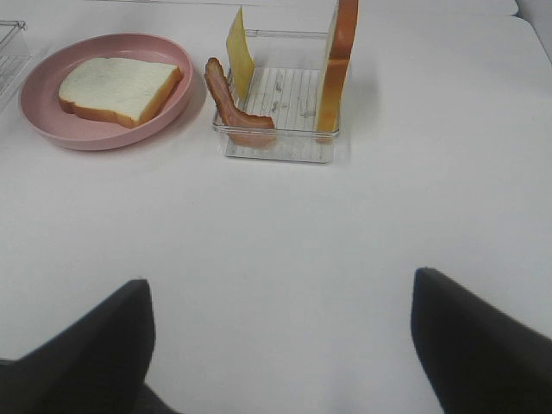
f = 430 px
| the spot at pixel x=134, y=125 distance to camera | 49 centimetres |
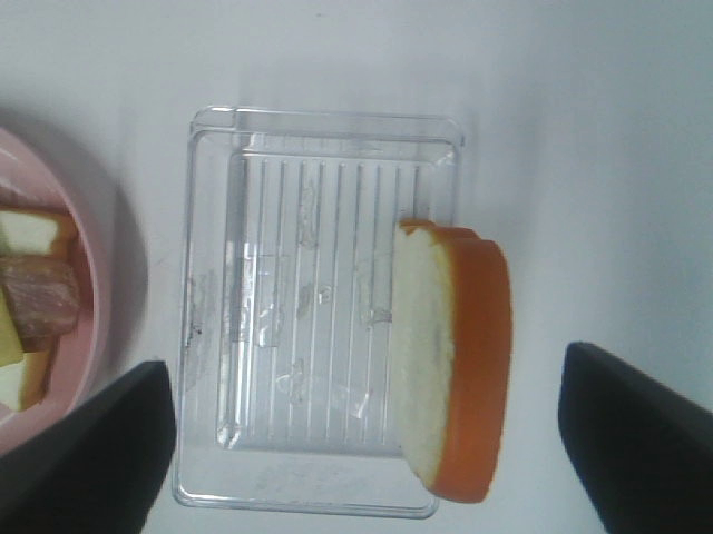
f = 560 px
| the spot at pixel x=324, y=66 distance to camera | 31 centimetres |
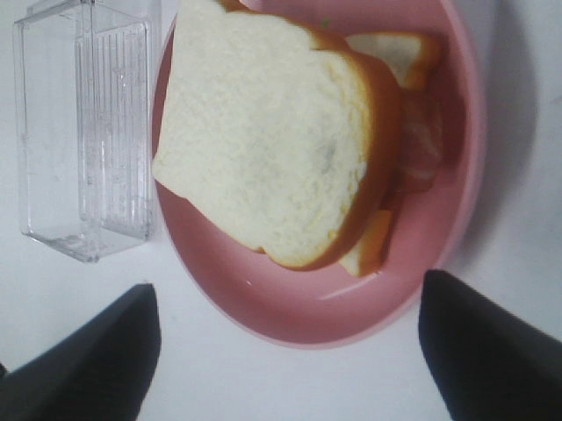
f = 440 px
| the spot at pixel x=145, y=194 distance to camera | 35 centimetres |
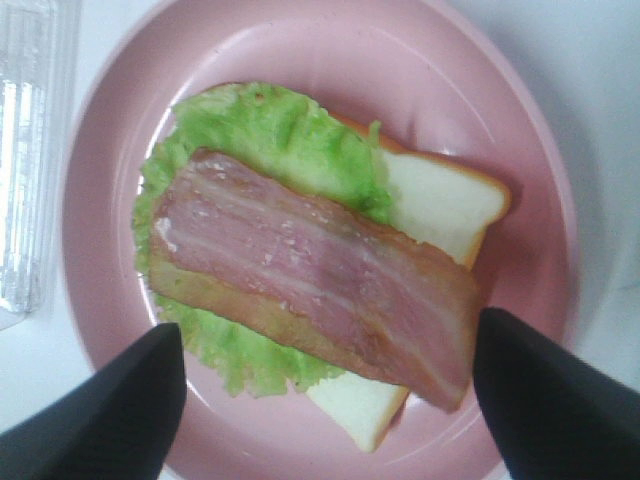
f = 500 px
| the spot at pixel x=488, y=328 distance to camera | 11 centimetres |
